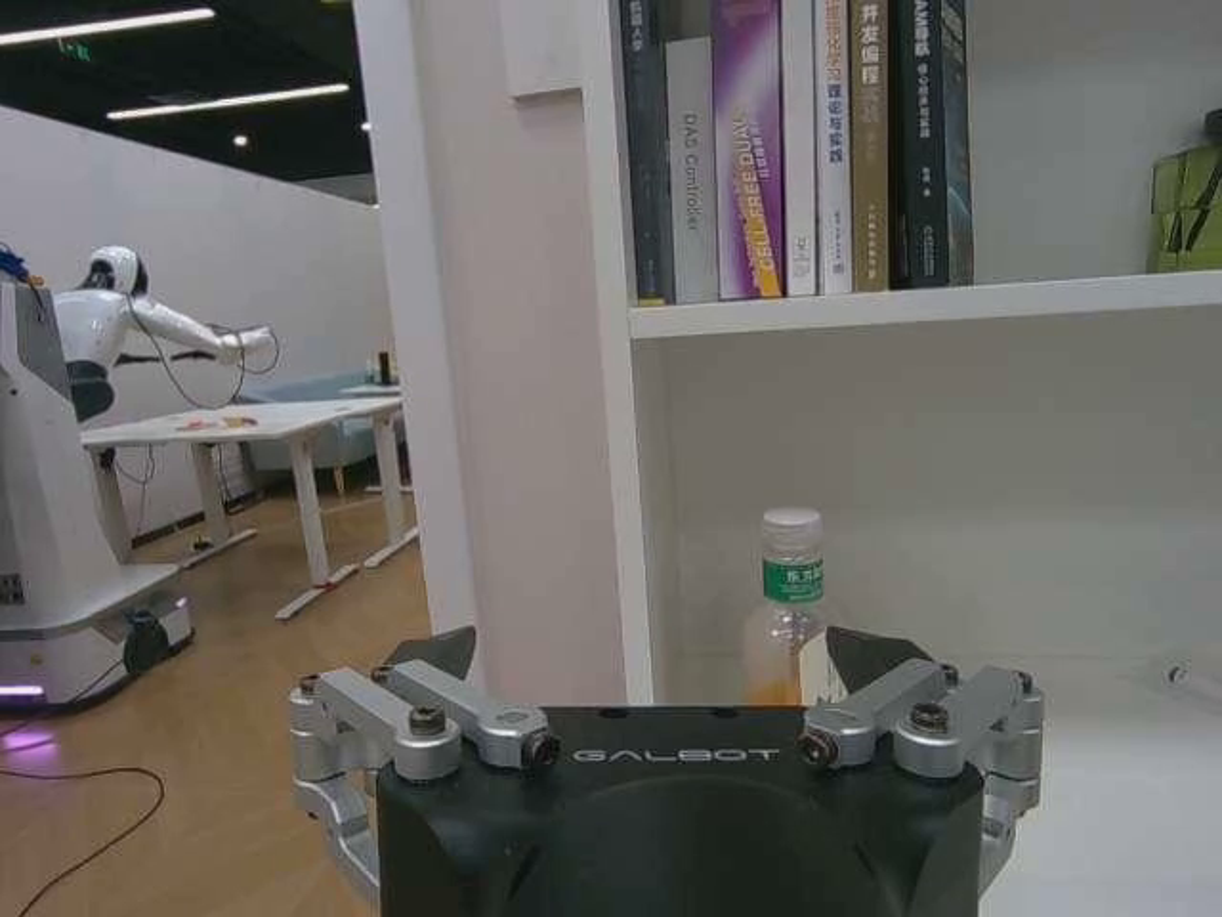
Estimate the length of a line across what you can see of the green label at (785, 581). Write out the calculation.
Actual size: about 3.8 cm
Edges: (764, 582), (822, 580)
Size in the image = sqrt((822 - 764)^2 + (582 - 580)^2) = 58 px
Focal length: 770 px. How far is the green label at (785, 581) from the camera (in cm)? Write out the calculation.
Depth = focal length * actual size / size in the image = 770 * 3.8 / 58 = 50.4 cm
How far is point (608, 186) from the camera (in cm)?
44.1
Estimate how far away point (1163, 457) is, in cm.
66.5
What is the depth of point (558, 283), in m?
0.711
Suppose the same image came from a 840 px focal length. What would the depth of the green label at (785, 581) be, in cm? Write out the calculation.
Depth = focal length * actual size / size in the image = 840 * 3.8 / 58 = 55.0 cm
